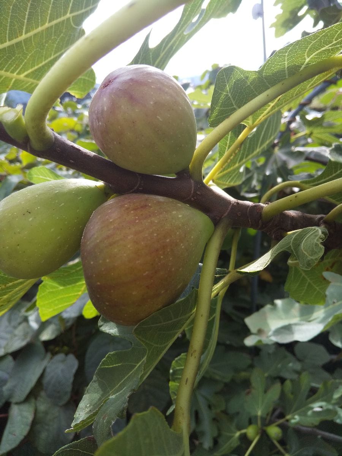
[request] So how far away from us is the fig stem at (198, 332) in this picture?
[reply] Around 20.4 cm.
